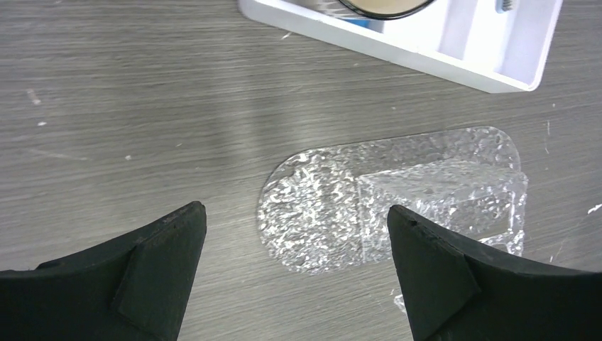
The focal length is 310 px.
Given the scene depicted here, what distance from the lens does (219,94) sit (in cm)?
23.6

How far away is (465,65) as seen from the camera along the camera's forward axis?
249 millimetres

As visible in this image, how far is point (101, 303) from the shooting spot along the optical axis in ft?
0.23

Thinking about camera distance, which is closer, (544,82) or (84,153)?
(84,153)

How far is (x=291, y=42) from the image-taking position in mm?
245

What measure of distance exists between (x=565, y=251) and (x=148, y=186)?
19.56 inches

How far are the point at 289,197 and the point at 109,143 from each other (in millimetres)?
143

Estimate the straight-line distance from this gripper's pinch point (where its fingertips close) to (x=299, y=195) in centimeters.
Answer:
12.0

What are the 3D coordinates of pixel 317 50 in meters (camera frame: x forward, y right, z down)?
(0.252, 0.014, -0.101)

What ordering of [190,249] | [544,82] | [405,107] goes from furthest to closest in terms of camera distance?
[544,82], [405,107], [190,249]

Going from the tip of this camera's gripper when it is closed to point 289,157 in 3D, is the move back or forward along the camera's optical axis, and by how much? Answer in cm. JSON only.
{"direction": "forward", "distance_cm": 11.2}

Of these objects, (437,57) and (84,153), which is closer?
(84,153)

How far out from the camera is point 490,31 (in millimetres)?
295

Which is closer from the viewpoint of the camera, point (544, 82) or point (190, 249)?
point (190, 249)

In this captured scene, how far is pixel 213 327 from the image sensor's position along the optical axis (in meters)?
0.27

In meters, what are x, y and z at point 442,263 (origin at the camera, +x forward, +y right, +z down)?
(0.091, 0.042, 0.027)

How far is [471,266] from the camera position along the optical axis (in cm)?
7.6

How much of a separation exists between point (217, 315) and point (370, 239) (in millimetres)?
157

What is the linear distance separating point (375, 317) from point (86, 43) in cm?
34.6

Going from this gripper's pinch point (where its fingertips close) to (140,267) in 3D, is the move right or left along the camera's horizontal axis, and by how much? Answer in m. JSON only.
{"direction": "left", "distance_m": 0.044}

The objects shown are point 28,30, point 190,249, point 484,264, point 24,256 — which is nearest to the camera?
point 484,264

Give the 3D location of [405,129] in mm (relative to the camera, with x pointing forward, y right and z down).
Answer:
(290, 99, -41)

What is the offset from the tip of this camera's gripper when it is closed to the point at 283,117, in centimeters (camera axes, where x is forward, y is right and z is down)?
(10.4, -1.2, -6.3)

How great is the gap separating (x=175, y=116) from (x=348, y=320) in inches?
9.98

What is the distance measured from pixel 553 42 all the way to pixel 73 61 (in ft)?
1.46

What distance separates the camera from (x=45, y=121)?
0.20 m

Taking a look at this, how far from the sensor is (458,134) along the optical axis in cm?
30.9
